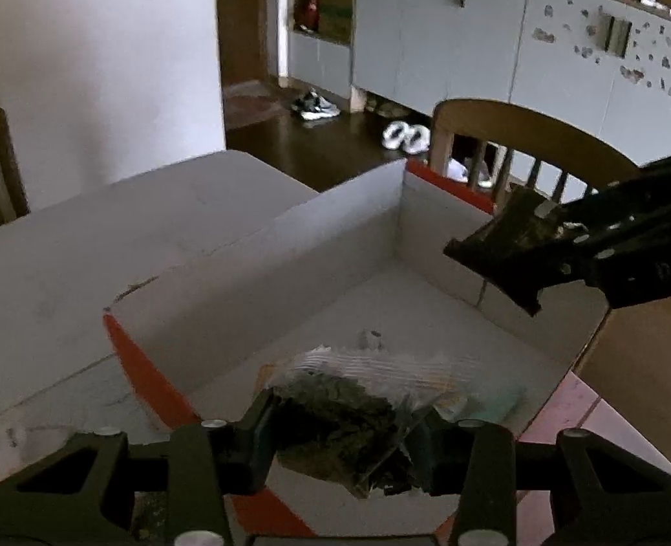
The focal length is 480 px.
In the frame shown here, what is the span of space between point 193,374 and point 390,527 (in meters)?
0.178

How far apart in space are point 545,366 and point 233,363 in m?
0.253

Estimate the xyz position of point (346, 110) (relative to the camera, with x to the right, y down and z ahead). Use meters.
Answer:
(0.062, -0.942, 2.695)

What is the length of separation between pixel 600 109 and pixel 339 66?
152.6 centimetres

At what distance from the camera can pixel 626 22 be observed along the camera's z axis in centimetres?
135.7

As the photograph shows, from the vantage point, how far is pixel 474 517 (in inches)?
2.51

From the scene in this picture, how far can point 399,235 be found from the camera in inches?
17.85

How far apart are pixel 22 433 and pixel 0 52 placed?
3.198 feet

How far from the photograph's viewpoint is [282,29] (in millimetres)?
2769

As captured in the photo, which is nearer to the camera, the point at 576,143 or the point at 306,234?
the point at 306,234

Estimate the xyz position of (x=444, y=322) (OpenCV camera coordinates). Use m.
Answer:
(0.094, 0.042, 0.406)

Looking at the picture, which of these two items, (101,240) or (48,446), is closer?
(48,446)

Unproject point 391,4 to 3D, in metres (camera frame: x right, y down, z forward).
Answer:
(0.273, -1.349, 2.143)

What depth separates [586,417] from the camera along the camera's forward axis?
341mm

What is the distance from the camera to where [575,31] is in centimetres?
153.1

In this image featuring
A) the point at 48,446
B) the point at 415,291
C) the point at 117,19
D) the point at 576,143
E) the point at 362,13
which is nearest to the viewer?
the point at 48,446

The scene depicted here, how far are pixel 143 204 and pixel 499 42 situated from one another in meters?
1.812

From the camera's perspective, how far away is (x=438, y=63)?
2.091 metres

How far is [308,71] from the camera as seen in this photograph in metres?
2.823

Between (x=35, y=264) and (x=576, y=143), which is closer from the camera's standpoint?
(x=35, y=264)

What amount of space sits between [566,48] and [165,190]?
67.14 inches

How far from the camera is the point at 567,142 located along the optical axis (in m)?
0.722

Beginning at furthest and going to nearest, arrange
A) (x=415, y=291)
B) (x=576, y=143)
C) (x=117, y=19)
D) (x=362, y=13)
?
(x=362, y=13) → (x=117, y=19) → (x=576, y=143) → (x=415, y=291)
